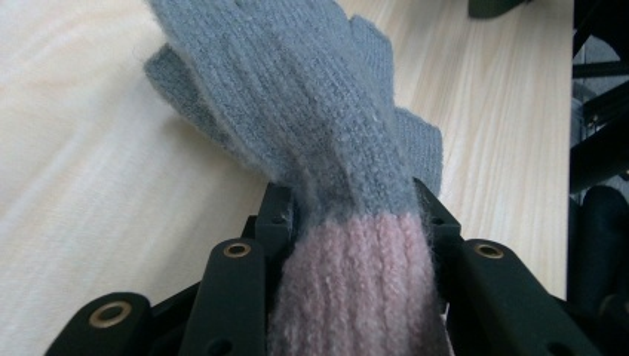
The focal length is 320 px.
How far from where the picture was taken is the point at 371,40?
0.406 feet

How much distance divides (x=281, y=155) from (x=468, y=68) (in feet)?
0.51

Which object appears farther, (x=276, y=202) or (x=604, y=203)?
(x=604, y=203)

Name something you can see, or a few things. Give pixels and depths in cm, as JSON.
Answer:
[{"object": "pink cuff", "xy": [355, 281], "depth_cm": 6.5}]

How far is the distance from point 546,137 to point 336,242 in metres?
0.18

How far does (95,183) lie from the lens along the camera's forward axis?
0.375 feet

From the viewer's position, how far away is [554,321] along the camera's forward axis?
0.168ft

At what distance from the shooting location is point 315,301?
65mm

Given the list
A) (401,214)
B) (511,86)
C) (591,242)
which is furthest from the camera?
(591,242)

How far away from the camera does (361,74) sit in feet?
0.28

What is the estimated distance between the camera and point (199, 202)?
12.2cm

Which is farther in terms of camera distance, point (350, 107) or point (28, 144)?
point (28, 144)

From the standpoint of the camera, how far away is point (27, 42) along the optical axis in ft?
0.41

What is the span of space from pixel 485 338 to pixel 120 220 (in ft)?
0.38

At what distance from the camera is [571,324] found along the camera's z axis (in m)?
0.05

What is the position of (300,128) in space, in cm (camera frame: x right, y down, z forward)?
(-0.3, -1.2, 8.1)

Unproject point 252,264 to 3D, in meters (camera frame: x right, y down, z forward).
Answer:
(-0.012, 0.018, 0.066)

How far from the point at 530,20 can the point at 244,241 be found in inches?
10.17
